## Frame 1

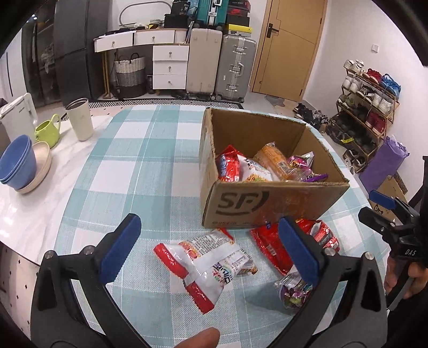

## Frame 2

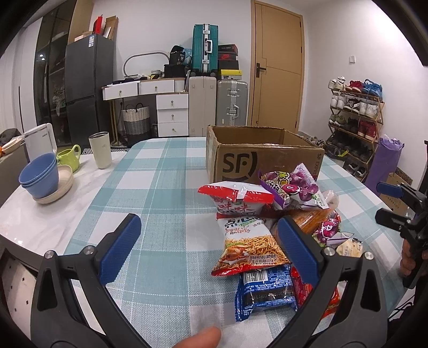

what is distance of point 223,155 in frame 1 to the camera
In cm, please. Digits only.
22.9
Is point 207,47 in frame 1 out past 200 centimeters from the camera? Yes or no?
No
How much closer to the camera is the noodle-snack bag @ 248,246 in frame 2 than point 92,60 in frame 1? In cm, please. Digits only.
120.5
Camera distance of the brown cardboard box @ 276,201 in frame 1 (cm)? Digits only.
19.1
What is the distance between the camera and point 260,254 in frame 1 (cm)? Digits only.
22.5
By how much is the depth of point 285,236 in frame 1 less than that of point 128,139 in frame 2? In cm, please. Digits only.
199.9
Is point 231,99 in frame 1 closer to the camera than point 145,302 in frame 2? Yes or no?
No
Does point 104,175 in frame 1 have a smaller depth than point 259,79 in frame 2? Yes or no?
Yes
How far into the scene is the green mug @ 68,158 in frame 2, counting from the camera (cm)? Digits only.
54.6
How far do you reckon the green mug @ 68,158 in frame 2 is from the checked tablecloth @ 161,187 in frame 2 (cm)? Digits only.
57.3
